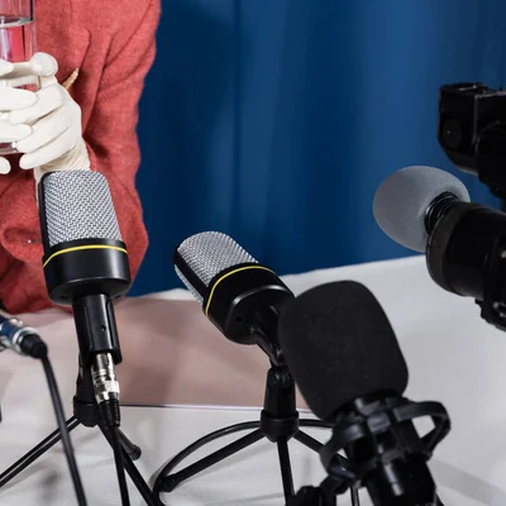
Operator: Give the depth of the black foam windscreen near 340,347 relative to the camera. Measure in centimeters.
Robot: 94.1 centimeters
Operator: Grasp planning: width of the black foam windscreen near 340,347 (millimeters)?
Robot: 68 millimeters
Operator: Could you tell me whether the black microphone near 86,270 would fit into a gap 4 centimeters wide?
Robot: no
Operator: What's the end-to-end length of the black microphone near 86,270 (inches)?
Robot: 7.5 inches
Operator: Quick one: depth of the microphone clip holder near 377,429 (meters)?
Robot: 0.932 meters
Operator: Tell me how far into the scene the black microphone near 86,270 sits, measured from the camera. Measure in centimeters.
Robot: 112.9 centimeters
